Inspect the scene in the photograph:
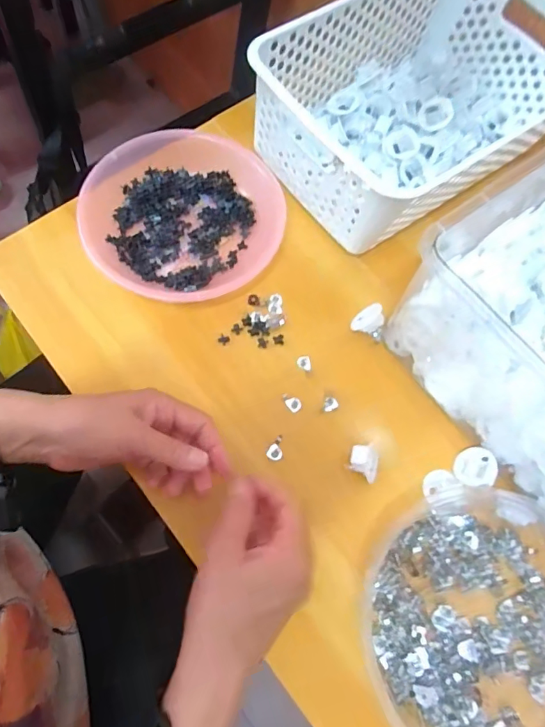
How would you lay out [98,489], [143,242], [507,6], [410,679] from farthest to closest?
[98,489] > [507,6] > [143,242] > [410,679]

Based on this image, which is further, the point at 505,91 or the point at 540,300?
the point at 505,91

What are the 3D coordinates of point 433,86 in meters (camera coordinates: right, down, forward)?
(0.172, -0.316, 0.554)

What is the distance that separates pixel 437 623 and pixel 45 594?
1.012 ft

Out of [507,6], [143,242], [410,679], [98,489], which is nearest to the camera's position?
[410,679]

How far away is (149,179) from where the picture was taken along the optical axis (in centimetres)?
46.6

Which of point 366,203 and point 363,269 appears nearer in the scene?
point 366,203

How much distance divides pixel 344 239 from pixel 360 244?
0.02 m

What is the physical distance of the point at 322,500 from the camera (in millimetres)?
396

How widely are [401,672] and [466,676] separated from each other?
0.05 m

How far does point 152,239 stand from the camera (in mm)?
446

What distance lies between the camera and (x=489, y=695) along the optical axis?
14.67 inches

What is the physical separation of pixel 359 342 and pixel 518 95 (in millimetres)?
349

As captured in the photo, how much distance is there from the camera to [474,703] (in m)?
0.37

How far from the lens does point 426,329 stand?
39.1 centimetres

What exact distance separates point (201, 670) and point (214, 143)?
1.468 ft

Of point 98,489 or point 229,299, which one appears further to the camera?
point 98,489

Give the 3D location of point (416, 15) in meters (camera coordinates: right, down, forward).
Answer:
(0.148, -0.383, 0.530)

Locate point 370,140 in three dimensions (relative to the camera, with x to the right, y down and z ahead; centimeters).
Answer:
(9.7, -24.3, 51.9)

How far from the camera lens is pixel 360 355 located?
17.60 inches

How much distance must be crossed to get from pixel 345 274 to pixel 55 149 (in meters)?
0.41

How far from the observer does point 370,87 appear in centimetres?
52.8

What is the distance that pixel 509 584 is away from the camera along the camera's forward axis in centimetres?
40.1
